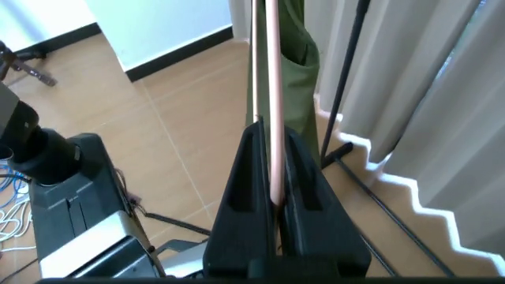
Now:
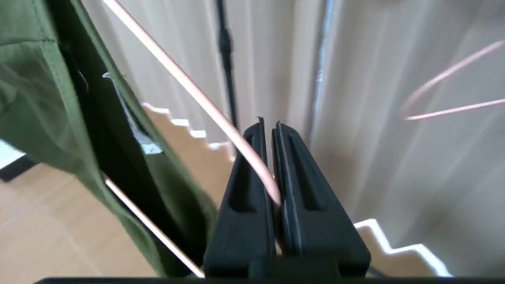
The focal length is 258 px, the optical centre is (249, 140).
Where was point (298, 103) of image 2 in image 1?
[418, 68]
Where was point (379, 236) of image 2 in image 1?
[453, 231]
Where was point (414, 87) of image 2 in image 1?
out of view
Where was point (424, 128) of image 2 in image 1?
out of view
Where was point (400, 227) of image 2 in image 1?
[485, 229]
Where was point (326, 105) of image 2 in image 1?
[452, 76]
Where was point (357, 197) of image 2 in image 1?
[445, 184]
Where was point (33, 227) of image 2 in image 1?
[145, 122]
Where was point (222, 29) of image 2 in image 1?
out of view
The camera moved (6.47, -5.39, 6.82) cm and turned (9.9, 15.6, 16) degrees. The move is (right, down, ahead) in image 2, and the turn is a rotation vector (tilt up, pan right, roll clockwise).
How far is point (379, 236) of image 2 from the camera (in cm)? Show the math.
Same point in image 1: (453, 231)
Lens distortion: small
Without the rotation = (453, 231) rotated by (-9.9, -15.6, -16) degrees = (385, 218)
Shift in y = 218 - 236 = -18 px
Pixels from centre = 218 - 140 = 78 px
Depth = (focal length * move down - pixels from centre * move ahead) / shift = (258 * (-5.39) - 78 * 6.82) / (-18) = (-1390.62 - 531.96) / (-18) = -1922.58 / (-18) = 106.8 cm
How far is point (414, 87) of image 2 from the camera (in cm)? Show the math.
Same point in image 1: out of view, so can't triangulate
Depth ~ 59.8 cm
